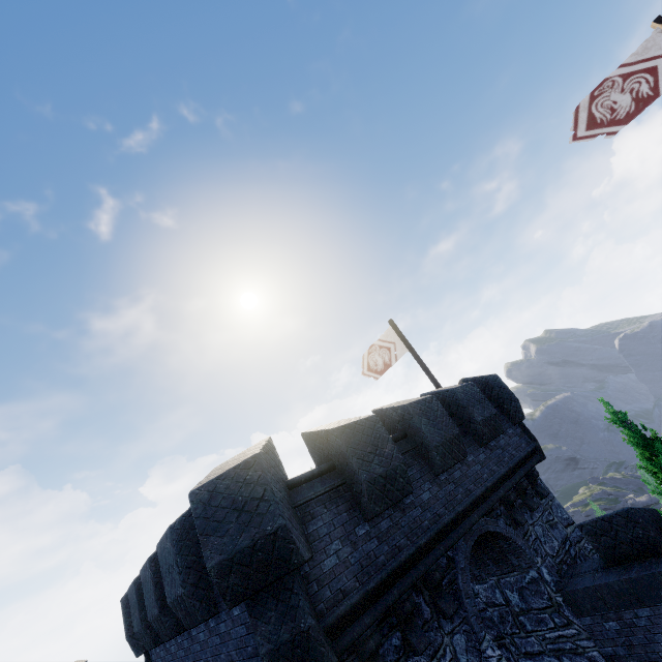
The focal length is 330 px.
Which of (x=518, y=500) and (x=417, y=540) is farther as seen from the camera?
(x=518, y=500)

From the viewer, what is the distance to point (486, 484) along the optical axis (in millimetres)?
8820

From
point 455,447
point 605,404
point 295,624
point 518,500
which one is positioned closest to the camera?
point 295,624

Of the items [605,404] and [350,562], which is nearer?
[350,562]

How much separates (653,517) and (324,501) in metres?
7.92

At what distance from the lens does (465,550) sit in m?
7.64

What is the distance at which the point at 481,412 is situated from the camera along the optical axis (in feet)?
33.4

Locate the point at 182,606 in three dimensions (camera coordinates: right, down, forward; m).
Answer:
(-2.92, 5.42, 6.51)

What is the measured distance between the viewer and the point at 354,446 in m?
6.86

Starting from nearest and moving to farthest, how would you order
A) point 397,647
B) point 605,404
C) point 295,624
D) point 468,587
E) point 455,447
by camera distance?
point 295,624 → point 397,647 → point 468,587 → point 455,447 → point 605,404

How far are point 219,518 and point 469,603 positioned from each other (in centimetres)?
552

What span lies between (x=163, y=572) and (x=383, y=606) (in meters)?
4.72

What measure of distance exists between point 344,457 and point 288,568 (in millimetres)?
2204

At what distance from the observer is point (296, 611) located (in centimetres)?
489

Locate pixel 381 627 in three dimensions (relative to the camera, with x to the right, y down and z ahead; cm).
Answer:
(88, 519, 580)

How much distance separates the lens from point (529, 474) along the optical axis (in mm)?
10664

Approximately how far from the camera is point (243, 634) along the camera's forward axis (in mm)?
5523

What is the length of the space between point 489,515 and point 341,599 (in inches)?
214

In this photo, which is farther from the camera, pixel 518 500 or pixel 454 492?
pixel 518 500

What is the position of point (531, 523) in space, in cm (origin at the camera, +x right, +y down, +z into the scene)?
(573, 552, 947)

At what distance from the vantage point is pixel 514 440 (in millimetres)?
11055

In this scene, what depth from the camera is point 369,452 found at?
6953mm

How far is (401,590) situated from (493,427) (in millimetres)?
5917
